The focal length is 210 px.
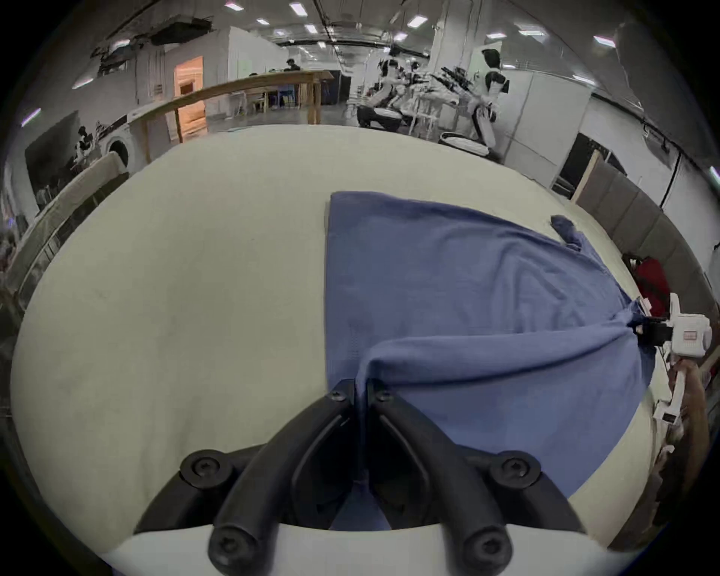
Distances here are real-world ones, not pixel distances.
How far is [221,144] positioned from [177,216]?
1.484ft

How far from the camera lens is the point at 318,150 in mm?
381

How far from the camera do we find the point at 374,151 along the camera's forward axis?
415mm

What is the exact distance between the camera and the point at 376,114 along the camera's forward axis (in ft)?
8.149

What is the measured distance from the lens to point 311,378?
12.0cm

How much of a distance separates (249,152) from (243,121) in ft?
17.721

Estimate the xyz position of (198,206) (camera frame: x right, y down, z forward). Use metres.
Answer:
(-0.217, -0.111, 0.219)

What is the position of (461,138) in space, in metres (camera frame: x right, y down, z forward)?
(1.086, -1.620, 1.754)

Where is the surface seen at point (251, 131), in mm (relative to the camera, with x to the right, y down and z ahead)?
(-385, -560, 557)

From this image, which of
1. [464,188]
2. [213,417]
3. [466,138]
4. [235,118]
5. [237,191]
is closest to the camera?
[213,417]

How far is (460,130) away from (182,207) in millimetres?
4654

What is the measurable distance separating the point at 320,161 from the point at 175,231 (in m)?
0.265

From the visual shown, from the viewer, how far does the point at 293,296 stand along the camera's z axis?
15.2 cm

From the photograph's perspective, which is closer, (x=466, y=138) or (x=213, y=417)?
(x=213, y=417)

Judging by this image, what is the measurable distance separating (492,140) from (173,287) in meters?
2.760

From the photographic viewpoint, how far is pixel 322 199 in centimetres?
23.8

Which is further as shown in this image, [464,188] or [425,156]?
[425,156]

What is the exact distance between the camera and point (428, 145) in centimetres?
58.3

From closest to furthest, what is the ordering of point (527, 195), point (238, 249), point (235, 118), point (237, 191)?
point (238, 249) → point (237, 191) → point (527, 195) → point (235, 118)

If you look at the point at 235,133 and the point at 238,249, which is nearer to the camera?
the point at 238,249

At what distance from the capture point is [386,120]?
8.508 ft

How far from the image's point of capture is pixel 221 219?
0.658 feet

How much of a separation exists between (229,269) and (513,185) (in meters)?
0.714
